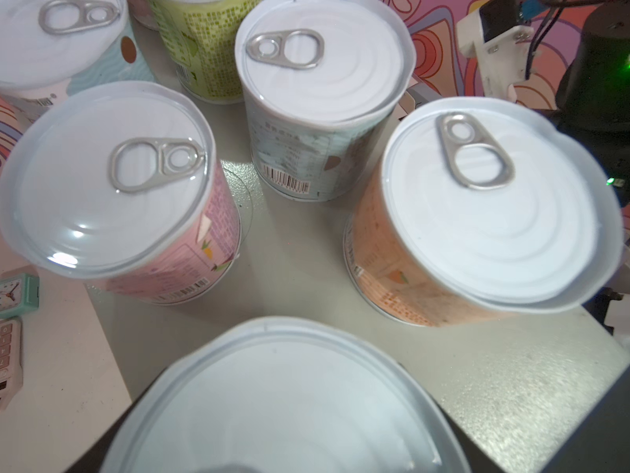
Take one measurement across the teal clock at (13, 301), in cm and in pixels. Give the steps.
True span: about 6.7 cm
Opposite edges: (13, 276), (13, 316)
Span in the image = 316 - 276 = 40 px
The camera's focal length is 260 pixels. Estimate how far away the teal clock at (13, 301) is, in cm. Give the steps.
Distance from the camera = focal length * true span / span in the image = 260 * 6.7 / 40 = 43.5 cm
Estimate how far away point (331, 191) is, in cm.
15.0
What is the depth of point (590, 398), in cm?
12.3
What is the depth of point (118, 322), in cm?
13.7
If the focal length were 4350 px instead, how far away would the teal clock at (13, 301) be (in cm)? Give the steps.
Distance from the camera = focal length * true span / span in the image = 4350 * 6.7 / 40 = 728.6 cm
